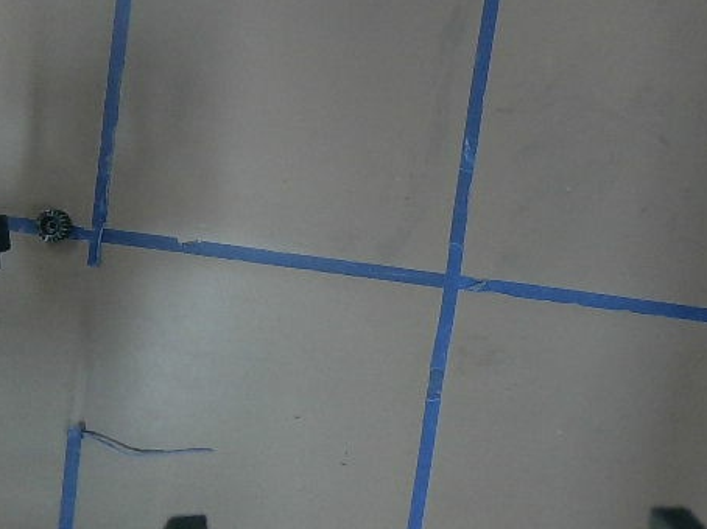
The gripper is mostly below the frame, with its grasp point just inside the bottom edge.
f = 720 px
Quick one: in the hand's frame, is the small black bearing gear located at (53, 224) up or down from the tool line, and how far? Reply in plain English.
The up/down offset of the small black bearing gear located at (53, 224) from the tool axis, in the end effector's frame, is 4.9 centimeters up.
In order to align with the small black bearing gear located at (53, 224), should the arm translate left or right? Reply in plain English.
To center on the small black bearing gear located at (53, 224), the arm must translate left.
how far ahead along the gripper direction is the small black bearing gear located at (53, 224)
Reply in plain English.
Moving straight along its axis, the tool tip reaches the level of the small black bearing gear located at (53, 224) after 34.2 centimeters.
